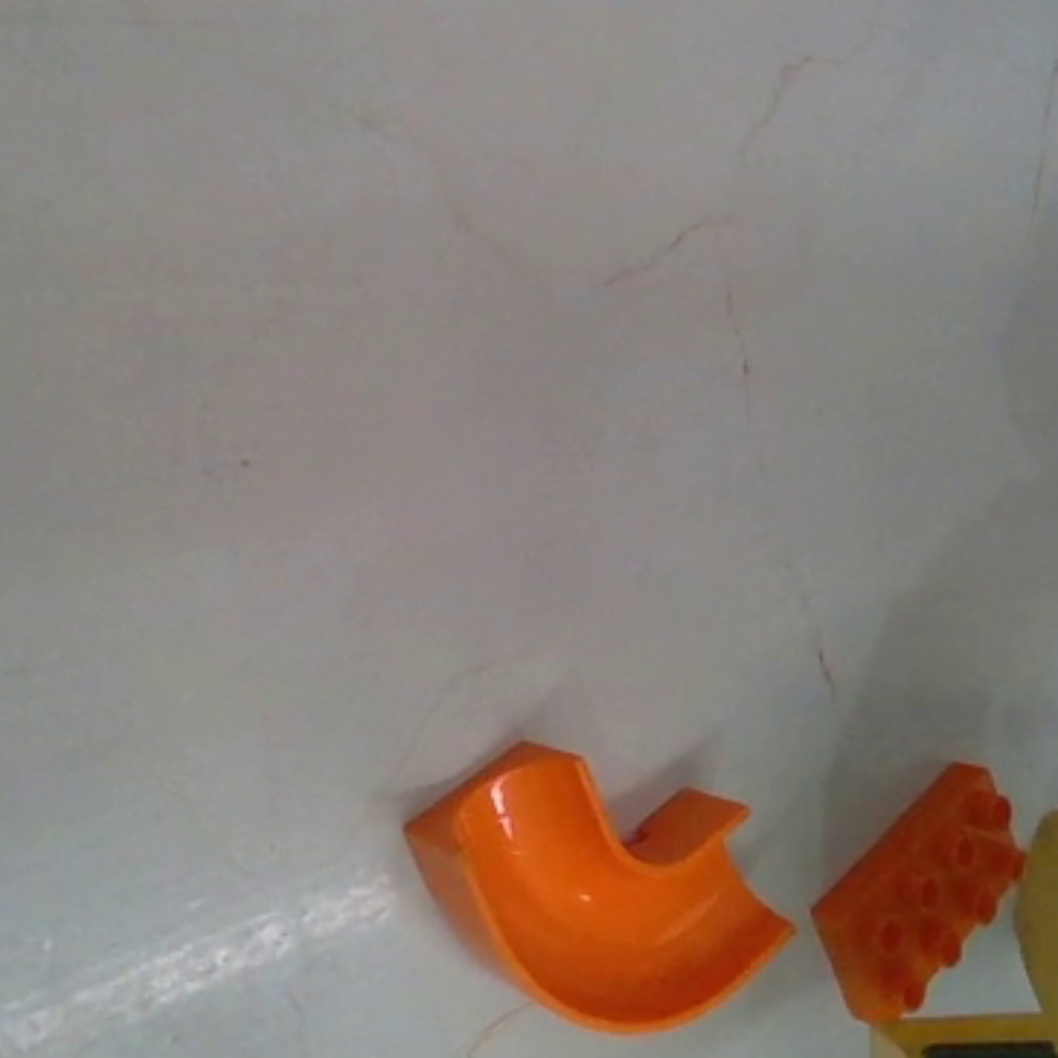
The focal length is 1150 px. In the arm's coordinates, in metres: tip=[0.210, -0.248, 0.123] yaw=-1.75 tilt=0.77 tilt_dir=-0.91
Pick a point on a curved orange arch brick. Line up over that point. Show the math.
Curved orange arch brick: at (632, 937)
Spot straight below the gripper: (85, 724)
Gap right in the picture ≈ 0.104 m
Gap up in the picture ≈ -0.049 m
Picture right, in the arm's axes = (cos(yaw), sin(yaw)) = (cos(-1.75), sin(-1.75)) = (-0.178, -0.984)
Picture up, in the arm's axes = (-sin(yaw), cos(yaw)) = (0.984, -0.178)
Move = gap right × picture right + gap up × picture up = 0.104 × (-0.178, -0.984) + (-0.049) × (0.984, -0.178) = (-0.067, -0.094) m
Target = tip + move = (0.210, -0.248) + (-0.067, -0.094) = (0.143, -0.342) m
Distance to move = √((-0.067)² + (-0.094)²) = 0.115 m
Lined up to begin with (within 0.02 m)? 0.115 ≥ 0.02, so no
